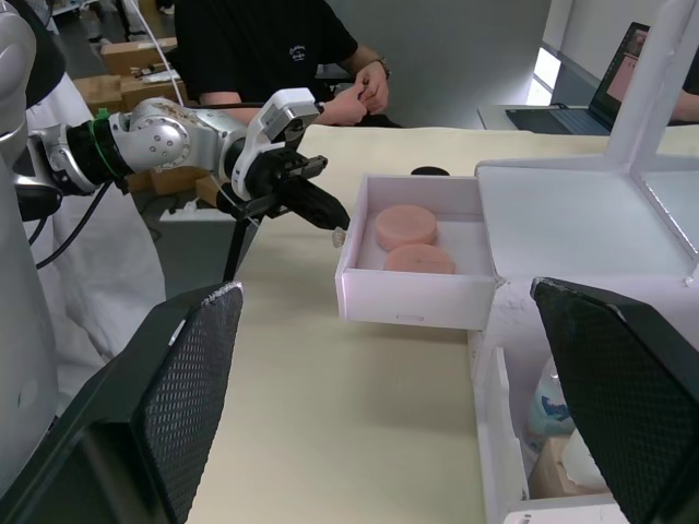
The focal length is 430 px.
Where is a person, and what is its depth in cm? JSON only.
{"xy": [273, 43], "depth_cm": 103.1}
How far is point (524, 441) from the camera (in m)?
0.28
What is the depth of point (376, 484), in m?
0.29
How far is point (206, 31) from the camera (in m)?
0.95
